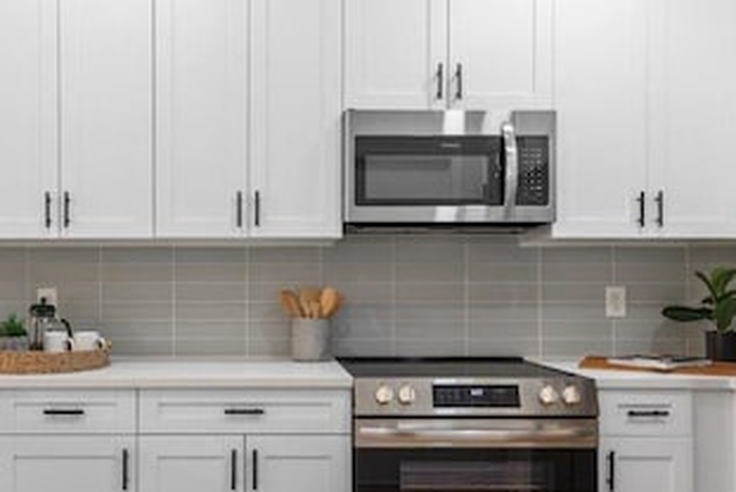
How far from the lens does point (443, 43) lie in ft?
10.7

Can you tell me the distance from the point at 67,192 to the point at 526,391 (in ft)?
5.60

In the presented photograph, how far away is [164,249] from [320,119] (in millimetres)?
836

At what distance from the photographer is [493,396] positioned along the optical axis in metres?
2.89

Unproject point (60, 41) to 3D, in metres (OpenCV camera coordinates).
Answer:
(-1.09, -0.72, 3.10)

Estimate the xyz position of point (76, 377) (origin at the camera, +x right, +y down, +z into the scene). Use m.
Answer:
(-0.96, 0.43, 2.83)

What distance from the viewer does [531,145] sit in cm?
321

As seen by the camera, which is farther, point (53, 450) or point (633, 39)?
point (633, 39)

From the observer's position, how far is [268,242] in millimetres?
3497

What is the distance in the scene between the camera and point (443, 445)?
2842 millimetres

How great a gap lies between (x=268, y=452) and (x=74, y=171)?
1.21m

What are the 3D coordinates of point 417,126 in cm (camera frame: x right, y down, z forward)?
(16, -41, 315)

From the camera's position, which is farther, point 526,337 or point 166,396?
point 526,337

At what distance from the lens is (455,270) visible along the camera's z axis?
364 centimetres

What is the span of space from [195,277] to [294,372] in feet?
2.39

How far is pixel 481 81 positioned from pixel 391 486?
146cm

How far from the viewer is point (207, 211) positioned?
3.14 meters

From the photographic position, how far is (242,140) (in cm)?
317

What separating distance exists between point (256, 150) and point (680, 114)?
1.52 meters

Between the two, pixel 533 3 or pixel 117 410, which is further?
pixel 533 3

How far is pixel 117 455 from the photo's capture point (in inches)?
110
